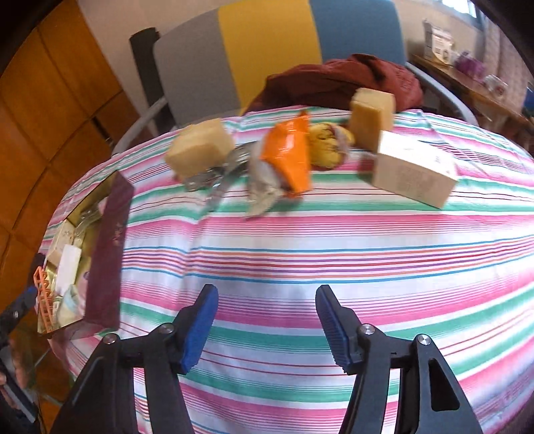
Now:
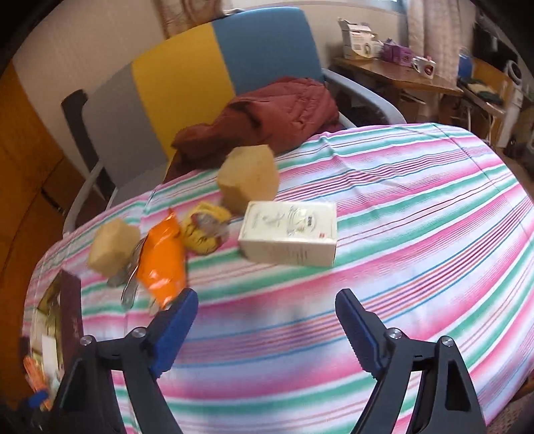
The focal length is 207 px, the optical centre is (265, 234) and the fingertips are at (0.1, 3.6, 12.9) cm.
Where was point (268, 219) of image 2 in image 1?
[403, 146]
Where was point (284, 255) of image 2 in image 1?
[410, 184]
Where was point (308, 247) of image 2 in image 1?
[436, 179]
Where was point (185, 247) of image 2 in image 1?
[311, 152]
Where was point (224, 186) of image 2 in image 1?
[361, 108]
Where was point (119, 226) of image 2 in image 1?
[216, 126]
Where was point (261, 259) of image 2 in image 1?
[384, 186]
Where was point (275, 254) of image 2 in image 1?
[402, 181]
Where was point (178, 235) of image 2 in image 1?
[308, 137]
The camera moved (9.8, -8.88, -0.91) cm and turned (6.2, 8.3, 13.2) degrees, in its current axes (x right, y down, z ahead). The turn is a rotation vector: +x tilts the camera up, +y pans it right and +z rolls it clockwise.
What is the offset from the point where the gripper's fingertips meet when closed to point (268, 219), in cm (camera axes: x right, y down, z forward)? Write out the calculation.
Match in image 1: (403, 146)
Lens distortion: too large to triangulate
Depth ≈ 21.1 cm
Right of the camera = (x - centre x) · depth / focal length = (268 - 265) · 21.1 / 207 = 0.3 cm
Down from the camera = (y - centre y) · depth / focal length = (219 - 234) · 21.1 / 207 = -1.5 cm
From the fingertips = (right, down, depth) - fingertips = (0.3, -1.5, 21.1) - (0.1, 3.6, 12.9) = (0.2, -5.1, 8.2) cm
Would the fingertips close on that exact spot? no
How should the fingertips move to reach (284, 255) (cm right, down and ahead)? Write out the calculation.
Match in image 1: (410, 184)
Lens distortion: too large to triangulate
Depth ≈ 21.4 cm
Right of the camera = (x - centre x) · depth / focal length = (284 - 265) · 21.4 / 207 = 2.0 cm
Down from the camera = (y - centre y) · depth / focal length = (255 - 234) · 21.4 / 207 = 2.2 cm
From the fingertips = (right, down, depth) - fingertips = (2.0, 2.2, 21.4) - (0.1, 3.6, 12.9) = (1.9, -1.4, 8.5) cm
Would the fingertips close on that exact spot? no
